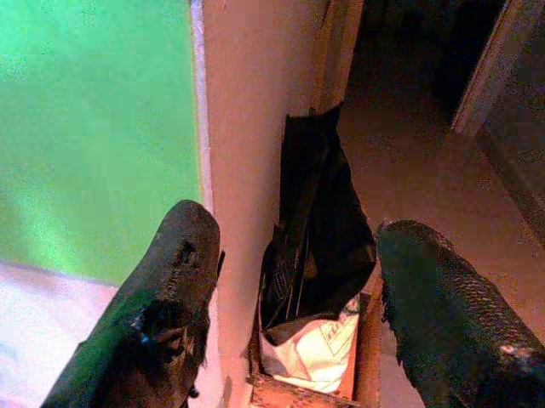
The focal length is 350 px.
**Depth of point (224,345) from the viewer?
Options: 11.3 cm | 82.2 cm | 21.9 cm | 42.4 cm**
42.4 cm

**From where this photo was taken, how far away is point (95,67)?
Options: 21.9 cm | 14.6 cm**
21.9 cm

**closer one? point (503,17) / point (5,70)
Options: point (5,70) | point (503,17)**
point (5,70)

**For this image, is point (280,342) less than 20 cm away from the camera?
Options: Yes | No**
No

